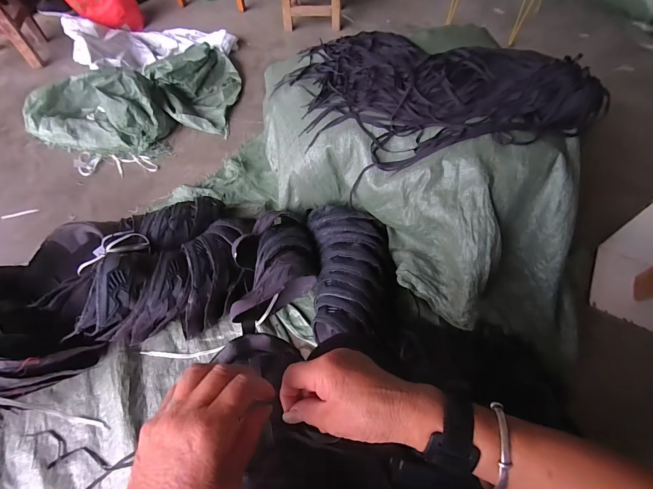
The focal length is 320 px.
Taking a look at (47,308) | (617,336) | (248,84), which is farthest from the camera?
(248,84)

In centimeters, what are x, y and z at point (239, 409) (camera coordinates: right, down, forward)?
(-6.5, 12.4, 24.2)

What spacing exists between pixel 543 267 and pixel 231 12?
2.093 m

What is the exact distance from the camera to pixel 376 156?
2.431 feet

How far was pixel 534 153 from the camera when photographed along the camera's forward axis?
65.0cm

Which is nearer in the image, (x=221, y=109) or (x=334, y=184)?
(x=334, y=184)

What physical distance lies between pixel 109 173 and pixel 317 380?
122.3cm

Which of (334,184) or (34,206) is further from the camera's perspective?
(34,206)

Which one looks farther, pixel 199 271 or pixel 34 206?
pixel 34 206

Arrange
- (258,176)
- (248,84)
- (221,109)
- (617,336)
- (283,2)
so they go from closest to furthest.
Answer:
(617,336) → (258,176) → (221,109) → (248,84) → (283,2)

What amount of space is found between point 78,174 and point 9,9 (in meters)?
1.088

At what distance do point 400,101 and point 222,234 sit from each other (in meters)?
0.523

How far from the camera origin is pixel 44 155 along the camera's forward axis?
4.059 ft

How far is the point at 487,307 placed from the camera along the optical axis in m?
0.829

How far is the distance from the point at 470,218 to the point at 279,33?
63.47 inches

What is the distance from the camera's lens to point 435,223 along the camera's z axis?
2.254 feet

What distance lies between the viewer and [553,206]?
69.8 centimetres

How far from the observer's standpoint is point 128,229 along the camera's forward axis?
80.2 centimetres

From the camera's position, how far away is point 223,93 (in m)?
1.363

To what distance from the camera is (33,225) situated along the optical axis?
1.061 m

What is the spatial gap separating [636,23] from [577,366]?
192.0 centimetres

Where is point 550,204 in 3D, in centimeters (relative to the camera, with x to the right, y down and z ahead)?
(48.7, -8.7, 70.2)

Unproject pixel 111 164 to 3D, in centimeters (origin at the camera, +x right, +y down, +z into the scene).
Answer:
(-78.0, -29.1, 117.1)
